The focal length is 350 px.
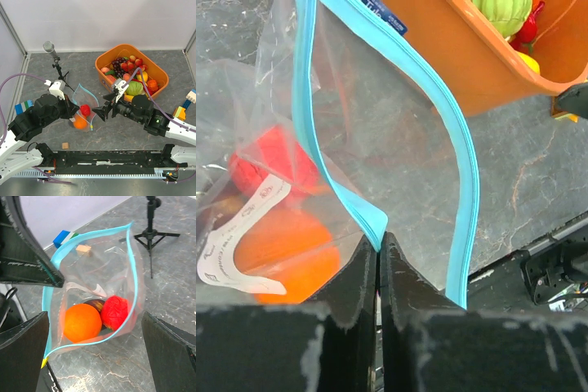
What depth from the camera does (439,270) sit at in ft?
1.489

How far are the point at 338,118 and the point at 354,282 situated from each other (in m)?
0.339

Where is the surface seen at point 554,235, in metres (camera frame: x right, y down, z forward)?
(0.262, 0.063, 0.573)

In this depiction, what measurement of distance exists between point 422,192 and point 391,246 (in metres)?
0.330

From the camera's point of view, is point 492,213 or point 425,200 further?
point 492,213

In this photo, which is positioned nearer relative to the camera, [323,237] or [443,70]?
[323,237]

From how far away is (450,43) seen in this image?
1.129ft

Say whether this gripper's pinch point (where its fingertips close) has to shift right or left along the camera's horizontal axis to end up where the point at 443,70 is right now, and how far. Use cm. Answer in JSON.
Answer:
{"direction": "right", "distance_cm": 6.0}

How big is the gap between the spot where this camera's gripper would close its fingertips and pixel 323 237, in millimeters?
214

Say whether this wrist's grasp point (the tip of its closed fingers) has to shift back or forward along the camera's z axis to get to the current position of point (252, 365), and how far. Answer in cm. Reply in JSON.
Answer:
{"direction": "back", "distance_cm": 11.9}

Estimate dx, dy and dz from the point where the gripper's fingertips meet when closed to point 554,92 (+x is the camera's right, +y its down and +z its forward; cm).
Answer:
(16.2, -11.9, 19.2)

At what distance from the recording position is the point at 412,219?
0.442 meters

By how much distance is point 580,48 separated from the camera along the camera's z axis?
1.311 feet

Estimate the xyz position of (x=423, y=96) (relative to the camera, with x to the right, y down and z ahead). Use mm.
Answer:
(41, -132, 472)

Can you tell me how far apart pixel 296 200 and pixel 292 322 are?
31.7 cm

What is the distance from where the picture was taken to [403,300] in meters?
0.082

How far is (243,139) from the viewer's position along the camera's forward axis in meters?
0.338

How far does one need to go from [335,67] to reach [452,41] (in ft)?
0.472

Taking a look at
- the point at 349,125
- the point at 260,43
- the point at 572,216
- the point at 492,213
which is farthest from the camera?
the point at 572,216

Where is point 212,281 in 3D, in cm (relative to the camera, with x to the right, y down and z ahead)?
(-16.5, 7.8, 31.9)

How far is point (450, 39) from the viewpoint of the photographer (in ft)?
1.111

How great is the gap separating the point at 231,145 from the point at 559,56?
383 mm

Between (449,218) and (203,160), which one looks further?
(449,218)

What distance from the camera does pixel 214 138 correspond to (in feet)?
1.095

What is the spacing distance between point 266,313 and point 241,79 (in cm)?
37.2

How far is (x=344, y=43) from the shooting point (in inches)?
16.52

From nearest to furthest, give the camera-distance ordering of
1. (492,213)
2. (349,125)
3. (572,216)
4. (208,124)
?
(208,124)
(349,125)
(492,213)
(572,216)
